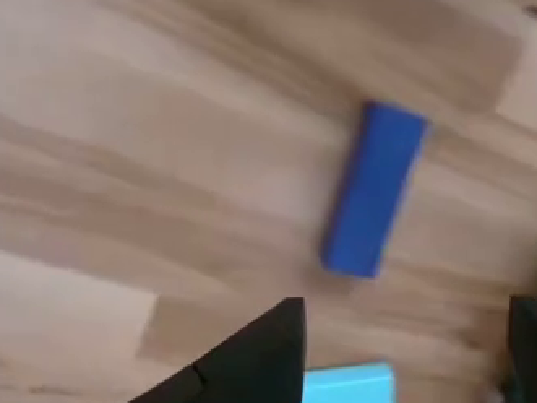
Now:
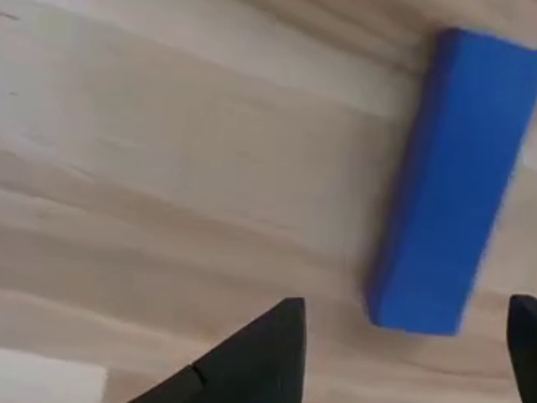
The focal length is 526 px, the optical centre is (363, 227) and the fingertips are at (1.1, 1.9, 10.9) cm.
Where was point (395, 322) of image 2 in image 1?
[338, 268]
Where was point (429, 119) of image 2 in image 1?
[361, 152]
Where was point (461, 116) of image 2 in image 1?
[377, 150]
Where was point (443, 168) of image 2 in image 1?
[367, 178]
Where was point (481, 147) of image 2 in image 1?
[388, 168]
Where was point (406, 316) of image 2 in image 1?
[345, 264]
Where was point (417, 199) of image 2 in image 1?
[352, 193]
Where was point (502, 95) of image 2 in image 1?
[401, 142]
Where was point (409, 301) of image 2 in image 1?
[348, 256]
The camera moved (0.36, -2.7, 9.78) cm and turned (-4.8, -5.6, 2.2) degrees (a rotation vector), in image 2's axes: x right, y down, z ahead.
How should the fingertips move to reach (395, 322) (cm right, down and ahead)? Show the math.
In image 1: (338, 268)
Lens distortion: small
Without the rotation = (338, 268) rotated by (4.8, 5.6, -2.2) degrees = (390, 224)
Shift in y = 224 - 322 = -98 px
Pixels from centre = 224 - 227 = -3 px
Depth = (focal length × move down - pixels from centre × move ahead) / shift = (526 × (-2.7) - (-3) × 9.78) / (-98) = (-1420.2 - (-29.34)) / (-98) = -1390.86 / (-98) = 14.2 cm
Right of the camera = (x - centre x) × depth / focal length = (395 - 363) × 14.2 / 526 = 0.9 cm
Down from the camera = (y - centre y) × depth / focal length = (322 - 227) × 14.2 / 526 = 2.6 cm
From the fingertips = (right, down, depth) - fingertips = (0.9, 2.6, 14.2) - (1.1, 1.9, 10.9) = (-0.2, 0.7, 3.3) cm
Is that point where the fingertips would close? no
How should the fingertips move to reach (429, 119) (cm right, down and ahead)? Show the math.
In image 1: (361, 152)
Lens distortion: small
Without the rotation = (361, 152) rotated by (4.8, 5.6, -2.2) degrees = (409, 105)
Shift in x = 409 - 429 = -20 px
Pixels from centre = 409 - 363 = 46 px
Depth = (focal length × move right - pixels from centre × move ahead) / shift = (526 × 0.36 - 46 × 9.78) / (-20) = (189.36 - 449.88) / (-20) = -260.52 / (-20) = 13.0 cm
Right of the camera = (x - centre x) × depth / focal length = (429 - 363) × 13.0 / 526 = 1.6 cm
Down from the camera = (y - centre y) × depth / focal length = (119 - 227) × 13.0 / 526 = -2.7 cm
From the fingertips = (right, down, depth) - fingertips = (1.6, -2.7, 13.0) - (1.1, 1.9, 10.9) = (0.5, -4.6, 2.1) cm
Is that point where the fingertips would close? no
